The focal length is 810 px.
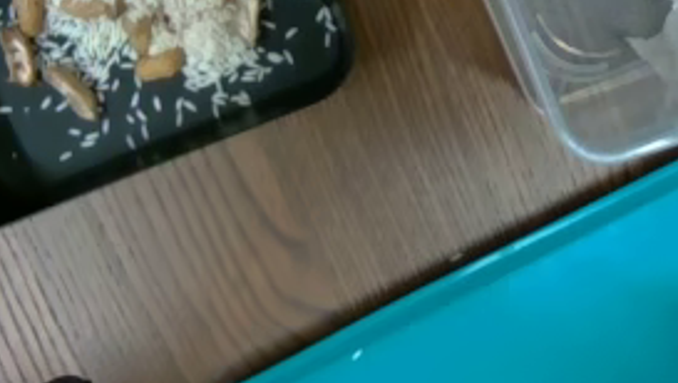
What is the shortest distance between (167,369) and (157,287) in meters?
0.040

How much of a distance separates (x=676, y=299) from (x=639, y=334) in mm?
25

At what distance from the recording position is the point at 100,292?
1.314 feet

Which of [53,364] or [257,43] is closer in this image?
[257,43]

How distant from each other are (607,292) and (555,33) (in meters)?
0.127

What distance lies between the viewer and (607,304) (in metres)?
0.380

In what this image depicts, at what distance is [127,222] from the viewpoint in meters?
0.394

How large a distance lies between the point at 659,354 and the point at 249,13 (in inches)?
9.94

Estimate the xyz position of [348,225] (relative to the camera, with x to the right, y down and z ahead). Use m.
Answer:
(0.006, 0.015, 0.385)

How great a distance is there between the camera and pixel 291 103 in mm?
373

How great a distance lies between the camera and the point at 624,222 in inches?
14.65

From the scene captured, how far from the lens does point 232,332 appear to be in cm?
39.9

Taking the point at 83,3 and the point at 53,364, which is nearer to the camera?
the point at 83,3

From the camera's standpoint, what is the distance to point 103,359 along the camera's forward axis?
40.7 cm

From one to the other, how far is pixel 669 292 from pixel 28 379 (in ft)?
1.000

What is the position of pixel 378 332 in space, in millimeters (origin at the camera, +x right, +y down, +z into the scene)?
(20, 66, 388)

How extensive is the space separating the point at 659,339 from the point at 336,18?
219 mm

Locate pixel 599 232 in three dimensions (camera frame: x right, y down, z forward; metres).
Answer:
(0.125, 0.020, 0.374)

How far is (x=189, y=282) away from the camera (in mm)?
396

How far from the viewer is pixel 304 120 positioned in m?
0.378

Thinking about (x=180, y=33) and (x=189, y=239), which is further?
(x=189, y=239)
